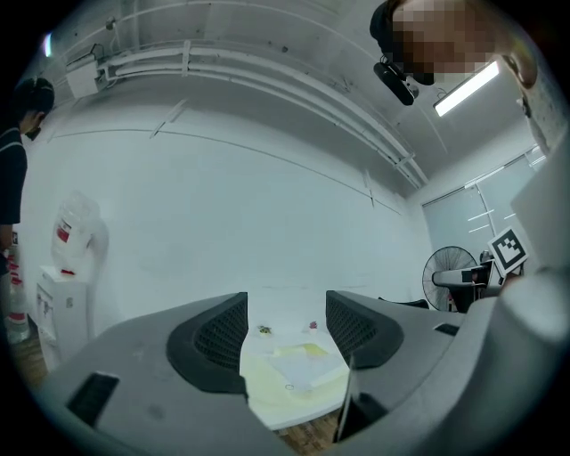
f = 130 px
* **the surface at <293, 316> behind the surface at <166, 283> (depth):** 213 mm
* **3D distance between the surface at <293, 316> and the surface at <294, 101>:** 1913 mm
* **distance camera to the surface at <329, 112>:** 1158 mm
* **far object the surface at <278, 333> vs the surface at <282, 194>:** The surface at <282, 194>
